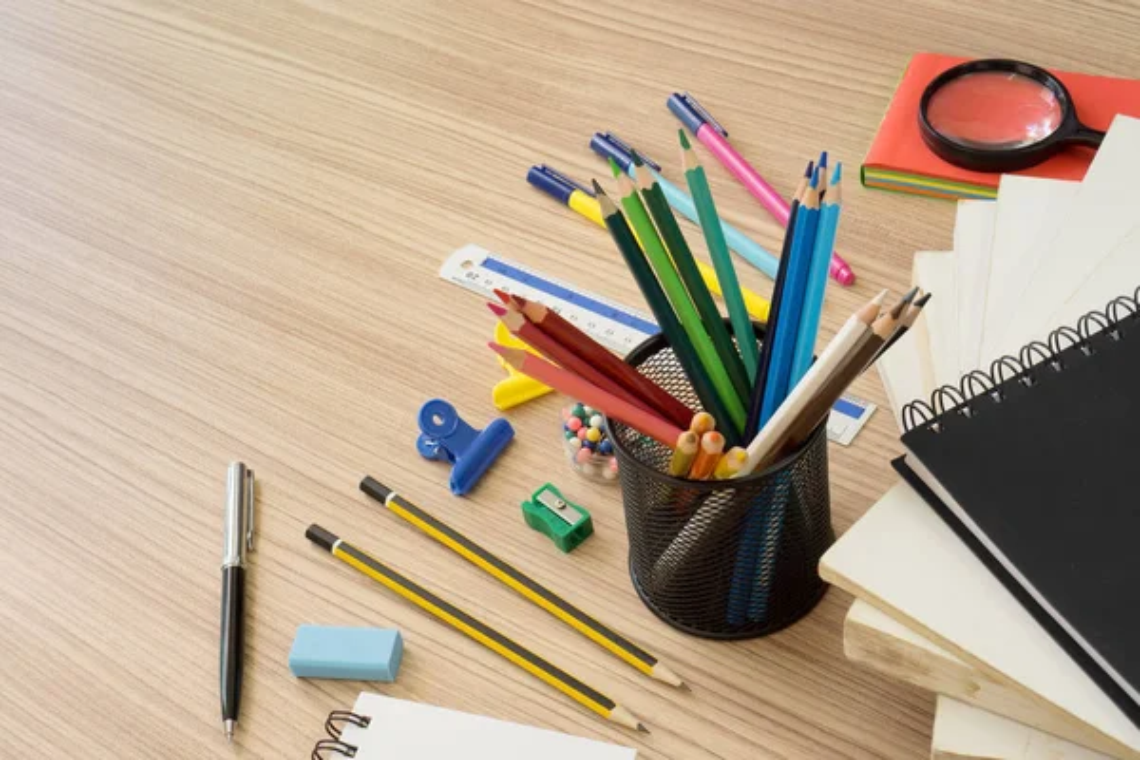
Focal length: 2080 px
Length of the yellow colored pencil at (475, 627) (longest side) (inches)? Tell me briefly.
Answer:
Estimated 6.6in.
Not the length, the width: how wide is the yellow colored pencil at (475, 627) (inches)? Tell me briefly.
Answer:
Somewhere near 0.3in.
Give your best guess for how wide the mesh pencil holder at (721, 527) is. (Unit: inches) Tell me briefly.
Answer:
3.7in, roughly.
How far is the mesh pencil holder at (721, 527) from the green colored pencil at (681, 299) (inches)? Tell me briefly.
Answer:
That's roughly 3.6in.
